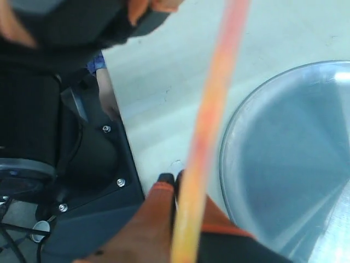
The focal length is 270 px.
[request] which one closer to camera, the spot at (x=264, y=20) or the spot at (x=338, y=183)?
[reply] The spot at (x=338, y=183)
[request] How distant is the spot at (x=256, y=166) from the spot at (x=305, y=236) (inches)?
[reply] 3.1 inches
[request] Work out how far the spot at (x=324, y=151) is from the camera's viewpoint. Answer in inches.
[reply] 11.4 inches
